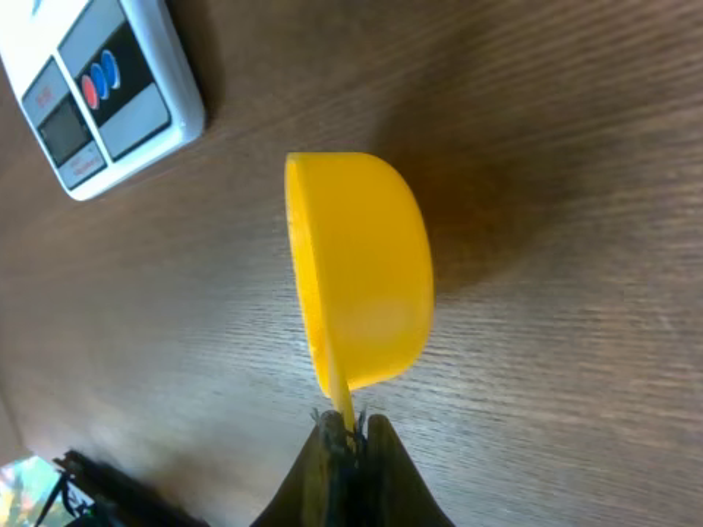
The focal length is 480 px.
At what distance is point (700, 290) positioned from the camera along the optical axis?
0.330 ft

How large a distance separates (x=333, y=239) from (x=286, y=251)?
9.2 centimetres

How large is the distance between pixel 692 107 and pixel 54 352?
56.1 centimetres

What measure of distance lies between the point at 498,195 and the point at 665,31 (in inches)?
1.94

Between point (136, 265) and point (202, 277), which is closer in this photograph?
point (202, 277)

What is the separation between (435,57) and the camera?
125 mm

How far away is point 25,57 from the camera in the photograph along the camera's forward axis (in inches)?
9.75

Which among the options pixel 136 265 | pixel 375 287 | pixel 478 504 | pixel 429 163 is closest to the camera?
pixel 375 287

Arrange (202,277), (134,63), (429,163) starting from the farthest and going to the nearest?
(202,277), (134,63), (429,163)

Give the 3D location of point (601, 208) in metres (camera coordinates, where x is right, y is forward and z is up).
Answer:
(0.058, 0.109, 0.013)

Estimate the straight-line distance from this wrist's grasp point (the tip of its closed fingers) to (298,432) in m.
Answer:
0.142

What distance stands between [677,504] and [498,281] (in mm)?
71

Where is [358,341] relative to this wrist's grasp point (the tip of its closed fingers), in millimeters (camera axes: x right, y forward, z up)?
(-1, 7, 18)

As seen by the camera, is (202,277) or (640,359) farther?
(202,277)

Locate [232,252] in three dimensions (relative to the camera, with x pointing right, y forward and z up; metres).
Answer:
(-0.054, 0.217, 0.005)

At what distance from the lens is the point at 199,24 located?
0.184 metres

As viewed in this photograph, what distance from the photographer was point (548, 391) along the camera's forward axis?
0.132m

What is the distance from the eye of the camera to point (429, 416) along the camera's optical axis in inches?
6.54

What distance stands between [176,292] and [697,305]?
0.786 feet

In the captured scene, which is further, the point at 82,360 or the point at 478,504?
the point at 82,360

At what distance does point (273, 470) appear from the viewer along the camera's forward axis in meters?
0.255

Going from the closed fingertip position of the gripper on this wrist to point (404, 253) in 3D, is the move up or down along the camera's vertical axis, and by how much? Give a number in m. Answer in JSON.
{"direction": "up", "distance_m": 0.037}

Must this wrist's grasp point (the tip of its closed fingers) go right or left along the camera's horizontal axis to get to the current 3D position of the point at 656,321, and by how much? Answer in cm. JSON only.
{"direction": "right", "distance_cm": 6.9}

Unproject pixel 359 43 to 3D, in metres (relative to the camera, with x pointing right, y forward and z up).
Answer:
(0.002, 0.139, 0.065)

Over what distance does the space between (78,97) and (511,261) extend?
21.8cm

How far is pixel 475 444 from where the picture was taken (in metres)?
0.156

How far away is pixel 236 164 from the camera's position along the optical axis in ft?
0.641
